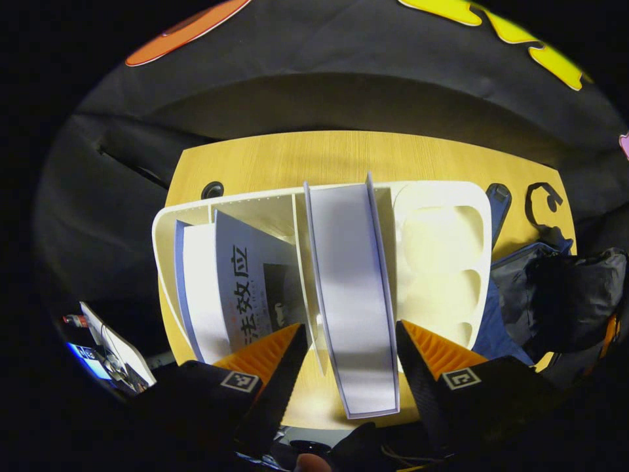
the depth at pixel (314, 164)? 14.0 inches
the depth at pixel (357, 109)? 11.3 inches
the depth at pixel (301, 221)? 6.7 inches
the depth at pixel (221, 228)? 4.2 inches
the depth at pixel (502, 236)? 11.5 inches
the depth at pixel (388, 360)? 4.1 inches
